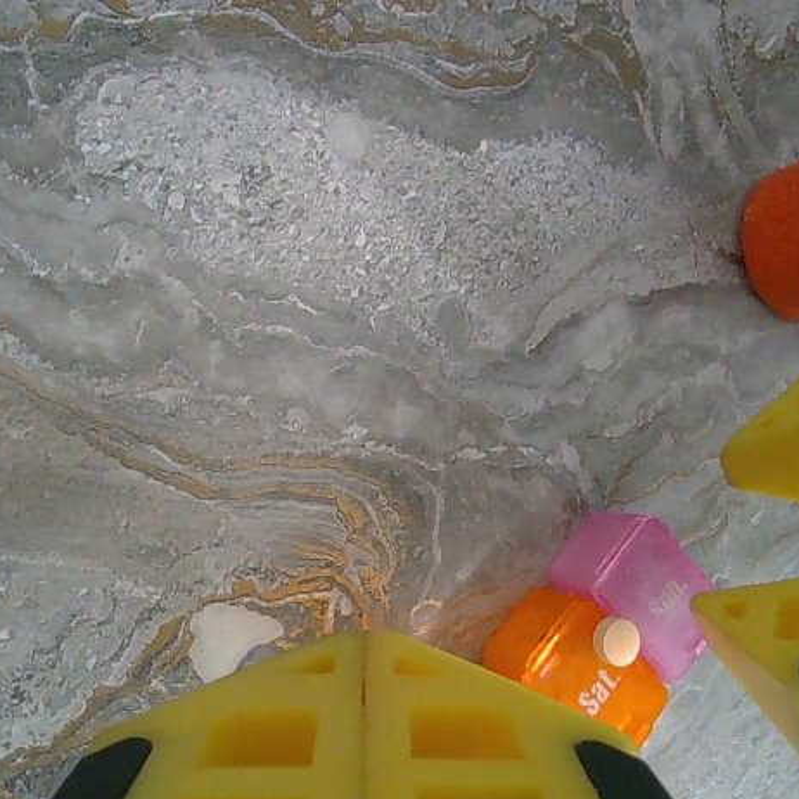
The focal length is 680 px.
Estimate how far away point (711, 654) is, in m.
0.21
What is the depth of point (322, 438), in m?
0.17
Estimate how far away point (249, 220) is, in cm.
16.3
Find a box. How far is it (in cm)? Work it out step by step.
Pixel: (569, 664)
Endpoints: (508, 618), (667, 699)
Size in pixels = sqrt((667 - 508)^2 + (699 - 618)^2) = 178 px
Real size ≈ 4.4 cm
Depth = focal length * real size / size in pixels = 680 * 4.4 / 178 = 16.8 cm
